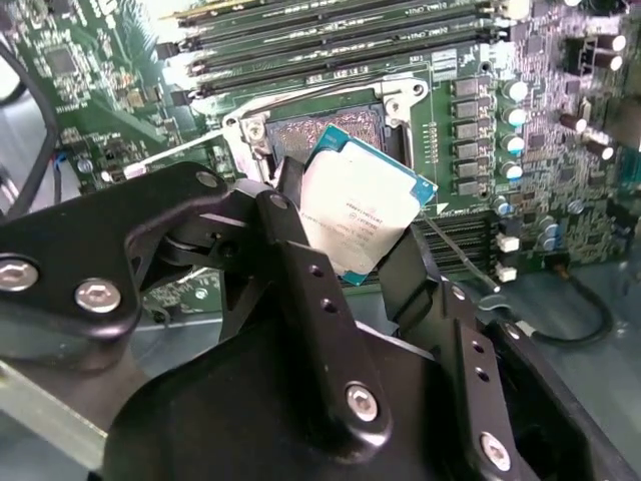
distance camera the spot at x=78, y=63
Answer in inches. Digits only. 7.5
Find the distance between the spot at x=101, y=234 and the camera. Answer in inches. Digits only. 2.8
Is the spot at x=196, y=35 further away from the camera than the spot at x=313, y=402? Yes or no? yes
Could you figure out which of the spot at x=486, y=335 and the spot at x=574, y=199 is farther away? spot at x=574, y=199
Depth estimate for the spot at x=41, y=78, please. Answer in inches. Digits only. 7.7
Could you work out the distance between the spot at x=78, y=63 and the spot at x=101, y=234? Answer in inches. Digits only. 6.5
